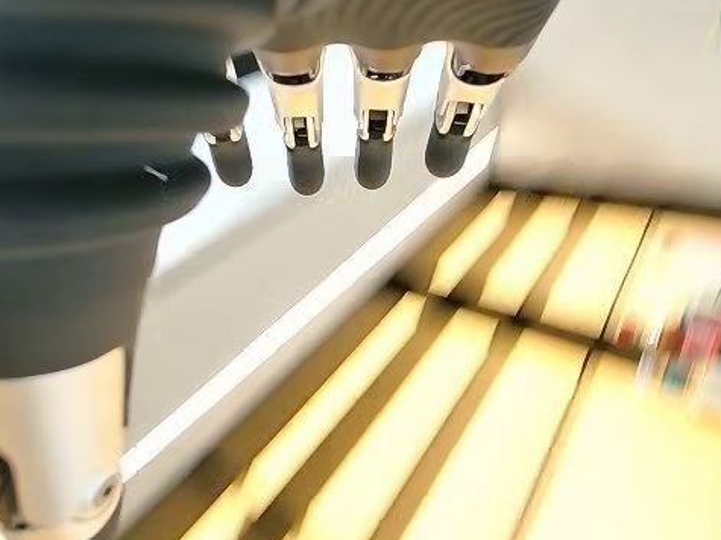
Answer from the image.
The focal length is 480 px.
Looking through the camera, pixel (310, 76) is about 13.3 centimeters away.
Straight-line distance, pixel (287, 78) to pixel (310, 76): 0.6 centimeters.
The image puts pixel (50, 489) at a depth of 8.2 centimeters.
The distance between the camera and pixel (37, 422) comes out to 7.4 centimeters.
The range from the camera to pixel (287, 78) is 13.1 centimeters.
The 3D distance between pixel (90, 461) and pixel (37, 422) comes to 1.6 centimeters.
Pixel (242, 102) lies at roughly 6.9 centimeters from the camera.
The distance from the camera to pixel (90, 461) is 8.5 centimeters.
